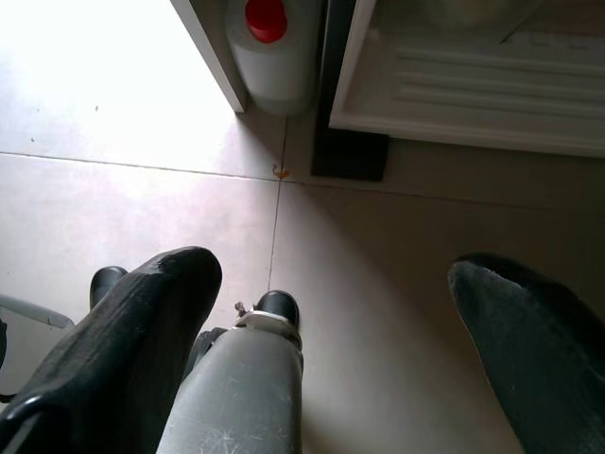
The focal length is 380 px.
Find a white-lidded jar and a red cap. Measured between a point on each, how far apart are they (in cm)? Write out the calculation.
White-lidded jar: at (271, 33), depth ≈ 39.6 cm
Red cap: at (266, 14), depth ≈ 38.6 cm
Gap in the image plane ≈ 1.5 cm
Depth gap = 39.6 - 38.6 = 1.0 cm
Total distance = √(gap in the image plane² + depth gap²) = √(1.5² + 1.0²) = 1.8 cm
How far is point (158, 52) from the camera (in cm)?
64.5
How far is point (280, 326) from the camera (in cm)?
39.0
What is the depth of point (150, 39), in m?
0.646
